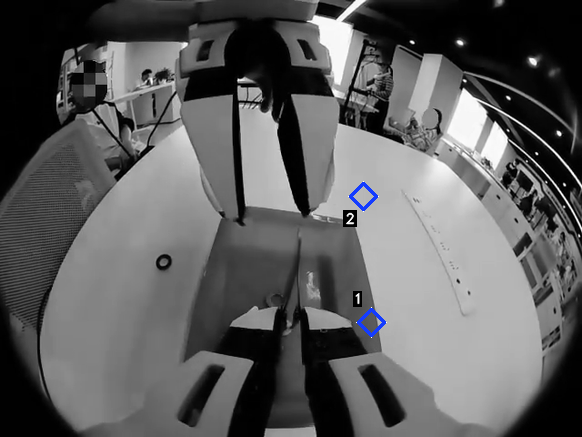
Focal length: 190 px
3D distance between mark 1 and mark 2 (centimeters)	24.8
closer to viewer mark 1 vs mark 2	mark 1
